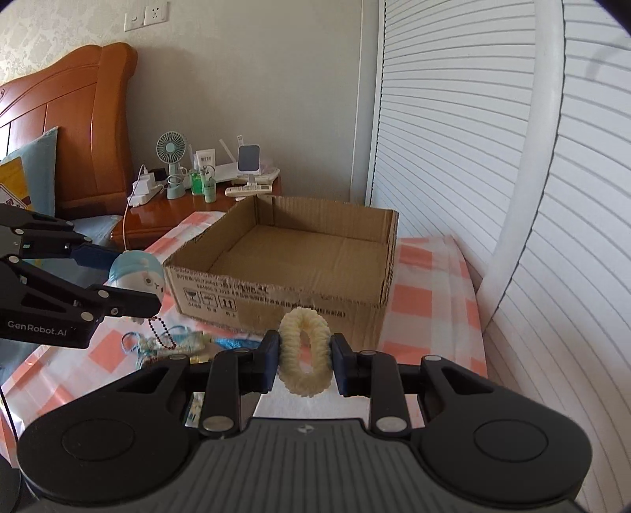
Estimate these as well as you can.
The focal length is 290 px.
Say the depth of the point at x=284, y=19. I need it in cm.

Along the camera's viewing axis, the point at x=284, y=19 is 72.5 cm out.

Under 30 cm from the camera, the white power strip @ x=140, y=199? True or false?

False

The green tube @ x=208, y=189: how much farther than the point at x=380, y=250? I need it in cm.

The range offset of the green tube @ x=208, y=189 beyond the point at x=380, y=250 is 32.0 cm.

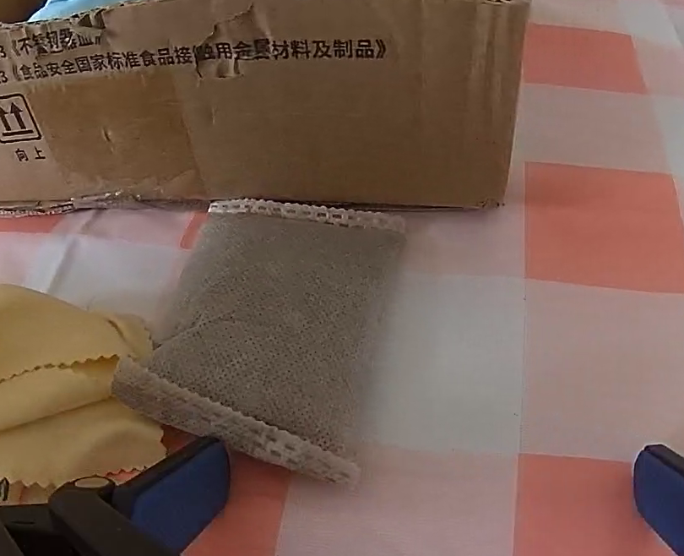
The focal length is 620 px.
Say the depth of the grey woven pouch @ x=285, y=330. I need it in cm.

Along the camera's viewing axis, the grey woven pouch @ x=285, y=330 is 17.6 cm out.

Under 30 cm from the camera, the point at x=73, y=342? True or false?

True

